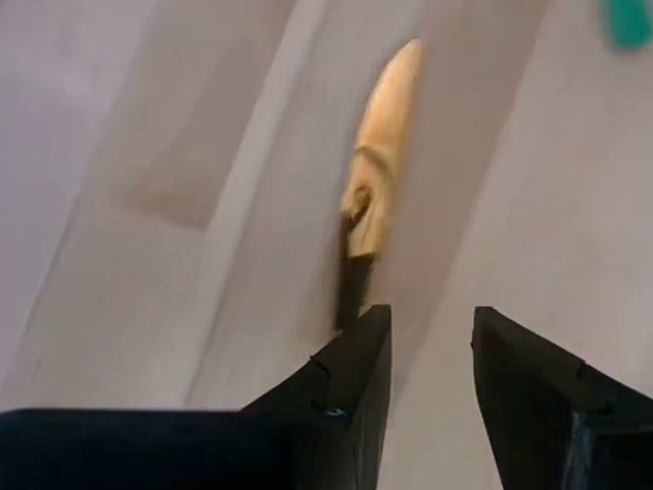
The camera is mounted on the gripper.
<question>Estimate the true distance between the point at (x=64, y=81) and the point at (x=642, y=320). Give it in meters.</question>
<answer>0.256 m</answer>
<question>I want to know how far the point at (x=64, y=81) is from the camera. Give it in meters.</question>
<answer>0.181 m</answer>
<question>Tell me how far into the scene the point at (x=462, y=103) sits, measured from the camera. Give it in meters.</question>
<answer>0.182 m</answer>
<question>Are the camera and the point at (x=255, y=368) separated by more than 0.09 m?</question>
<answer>yes</answer>
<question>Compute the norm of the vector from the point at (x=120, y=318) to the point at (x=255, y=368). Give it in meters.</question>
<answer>0.055 m</answer>
